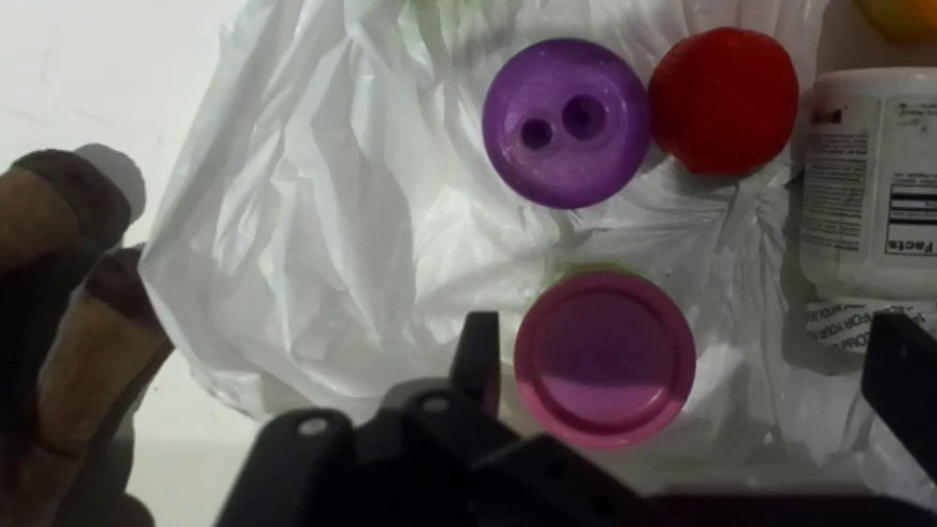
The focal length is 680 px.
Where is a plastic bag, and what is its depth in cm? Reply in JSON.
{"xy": [348, 231], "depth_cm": 20.7}
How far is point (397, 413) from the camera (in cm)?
11.4
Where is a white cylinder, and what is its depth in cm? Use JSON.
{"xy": [895, 119], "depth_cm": 18.8}
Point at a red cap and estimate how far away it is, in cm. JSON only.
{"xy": [725, 80], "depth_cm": 19.2}
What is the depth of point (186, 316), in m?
0.187
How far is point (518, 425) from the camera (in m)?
0.221
